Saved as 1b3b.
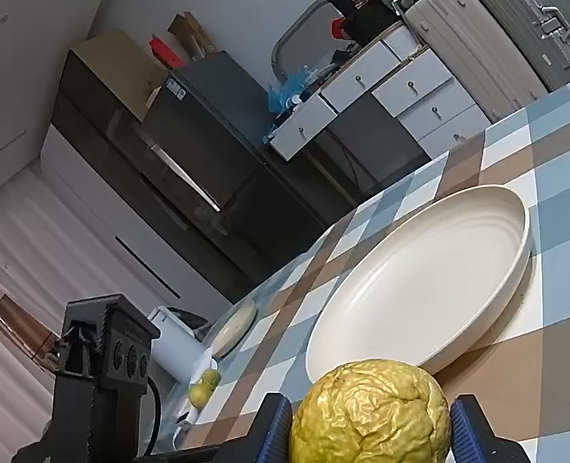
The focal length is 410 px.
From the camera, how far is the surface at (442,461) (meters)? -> 0.10 m
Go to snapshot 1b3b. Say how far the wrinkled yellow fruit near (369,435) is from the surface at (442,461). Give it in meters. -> 0.03 m
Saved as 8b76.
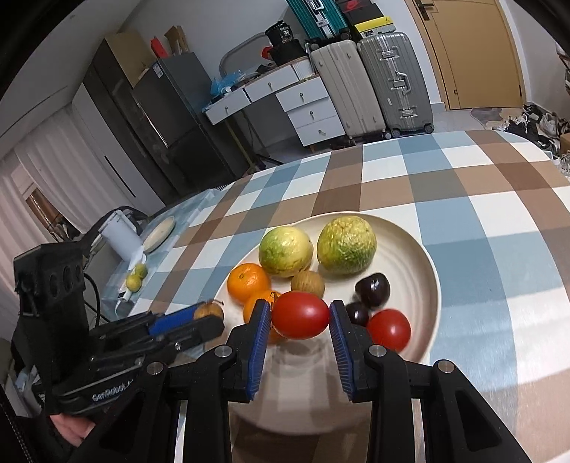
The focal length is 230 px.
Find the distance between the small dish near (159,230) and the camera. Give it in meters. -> 0.95 m
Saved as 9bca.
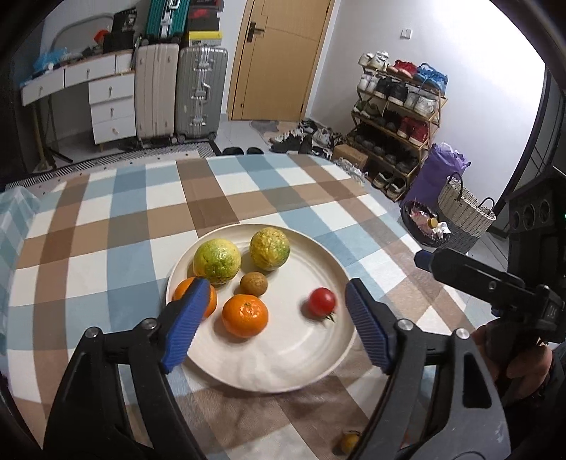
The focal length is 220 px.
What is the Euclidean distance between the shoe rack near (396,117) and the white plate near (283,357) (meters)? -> 2.04 m
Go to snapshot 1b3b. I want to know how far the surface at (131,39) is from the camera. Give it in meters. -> 3.33 m
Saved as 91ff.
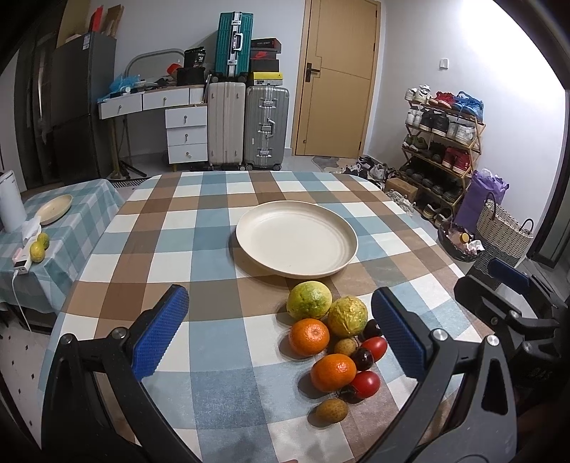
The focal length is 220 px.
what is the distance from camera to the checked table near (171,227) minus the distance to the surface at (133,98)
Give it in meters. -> -1.00 m
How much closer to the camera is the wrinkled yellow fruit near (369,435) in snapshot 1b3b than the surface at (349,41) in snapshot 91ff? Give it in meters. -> 2.12 m
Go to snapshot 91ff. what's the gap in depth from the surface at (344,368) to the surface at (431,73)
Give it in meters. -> 1.51 m
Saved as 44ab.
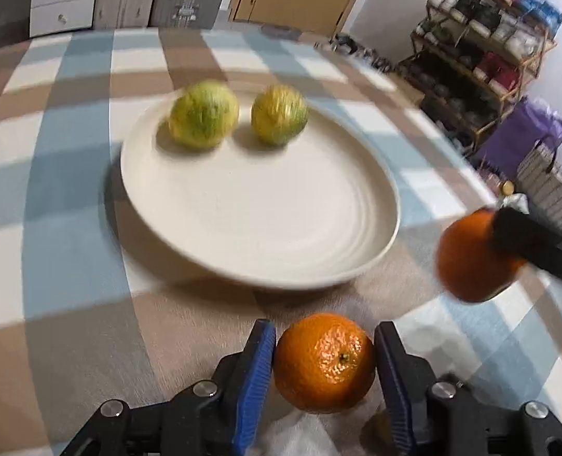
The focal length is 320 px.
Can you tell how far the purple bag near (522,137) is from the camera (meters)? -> 1.21 m
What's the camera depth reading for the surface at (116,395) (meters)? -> 0.14 m
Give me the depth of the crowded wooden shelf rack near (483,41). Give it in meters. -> 1.40 m
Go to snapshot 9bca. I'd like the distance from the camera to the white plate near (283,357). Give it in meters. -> 0.21 m
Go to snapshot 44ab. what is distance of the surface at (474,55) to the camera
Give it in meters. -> 1.49 m
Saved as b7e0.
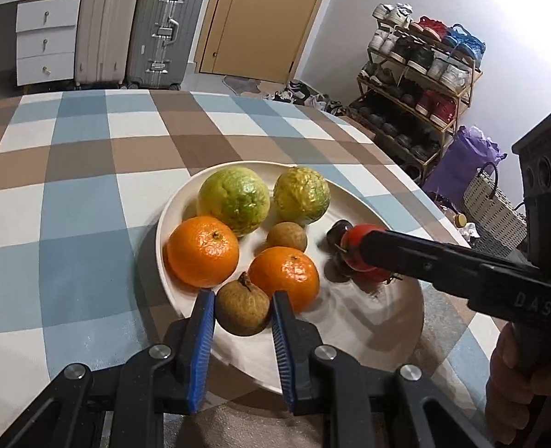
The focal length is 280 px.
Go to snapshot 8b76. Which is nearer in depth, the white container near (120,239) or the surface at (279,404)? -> The surface at (279,404)
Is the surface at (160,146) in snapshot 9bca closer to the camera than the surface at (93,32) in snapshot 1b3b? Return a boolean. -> True
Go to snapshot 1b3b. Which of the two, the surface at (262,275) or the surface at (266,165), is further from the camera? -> The surface at (262,275)
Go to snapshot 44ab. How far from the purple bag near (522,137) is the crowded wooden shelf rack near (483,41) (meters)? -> 0.71 m
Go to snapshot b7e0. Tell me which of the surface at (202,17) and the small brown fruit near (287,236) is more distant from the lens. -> The surface at (202,17)
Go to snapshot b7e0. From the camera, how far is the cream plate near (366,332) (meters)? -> 0.21 m
